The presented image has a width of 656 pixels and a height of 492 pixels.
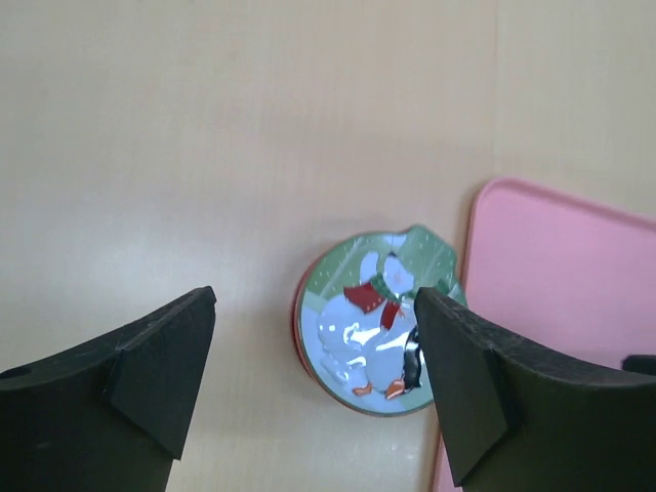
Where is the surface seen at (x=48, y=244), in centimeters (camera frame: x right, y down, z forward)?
(-17.9, -0.5, 25.1)

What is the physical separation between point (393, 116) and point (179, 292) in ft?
0.69

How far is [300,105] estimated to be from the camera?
304mm

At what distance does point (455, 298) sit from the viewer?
0.27 meters

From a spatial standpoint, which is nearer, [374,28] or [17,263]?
[17,263]

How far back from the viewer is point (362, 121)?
1.031 feet

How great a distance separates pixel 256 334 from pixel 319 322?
5.7 centimetres

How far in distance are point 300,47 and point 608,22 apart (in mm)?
316

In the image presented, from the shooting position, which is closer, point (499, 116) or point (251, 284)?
point (251, 284)

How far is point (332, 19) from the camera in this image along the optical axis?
32.1 cm

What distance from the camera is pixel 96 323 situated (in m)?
0.25

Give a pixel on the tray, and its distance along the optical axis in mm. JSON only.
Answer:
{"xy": [554, 277], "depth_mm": 330}

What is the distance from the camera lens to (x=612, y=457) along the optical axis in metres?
0.05

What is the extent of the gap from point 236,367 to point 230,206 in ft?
0.36

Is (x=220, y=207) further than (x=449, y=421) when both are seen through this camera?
Yes

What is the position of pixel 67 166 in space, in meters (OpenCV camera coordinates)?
(-0.173, -0.056, 0.260)

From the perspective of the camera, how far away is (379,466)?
0.911 ft

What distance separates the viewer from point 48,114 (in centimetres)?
26.1

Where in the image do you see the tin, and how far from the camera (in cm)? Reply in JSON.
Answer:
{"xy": [369, 323], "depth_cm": 24.6}
